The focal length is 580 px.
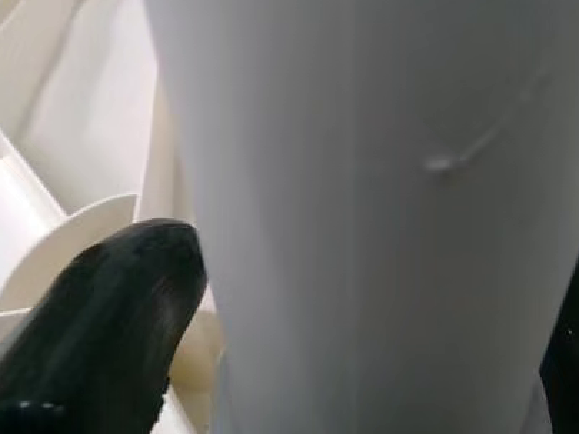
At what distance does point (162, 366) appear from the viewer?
0.256ft

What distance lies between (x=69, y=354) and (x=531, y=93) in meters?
0.052

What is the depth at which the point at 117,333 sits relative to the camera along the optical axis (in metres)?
0.067

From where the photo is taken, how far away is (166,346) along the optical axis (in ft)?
0.258

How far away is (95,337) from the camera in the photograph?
0.065 metres

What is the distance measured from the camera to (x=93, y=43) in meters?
0.305

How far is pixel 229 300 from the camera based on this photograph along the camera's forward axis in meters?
0.062

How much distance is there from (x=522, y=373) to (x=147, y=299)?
0.149ft

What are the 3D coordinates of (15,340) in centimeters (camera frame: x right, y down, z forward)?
(-3.0, 1.4, 6.7)

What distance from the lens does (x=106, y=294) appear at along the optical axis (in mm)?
70

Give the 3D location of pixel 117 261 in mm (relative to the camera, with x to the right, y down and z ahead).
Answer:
(-22, 6, 76)

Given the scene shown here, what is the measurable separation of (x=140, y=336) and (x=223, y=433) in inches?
0.73

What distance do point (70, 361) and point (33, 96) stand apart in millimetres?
233

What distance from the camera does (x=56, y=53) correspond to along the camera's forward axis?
11.95 inches

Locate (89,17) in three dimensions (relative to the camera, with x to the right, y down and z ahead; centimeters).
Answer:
(-11.4, -11.4, 32.9)

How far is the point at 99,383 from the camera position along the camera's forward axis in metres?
0.063
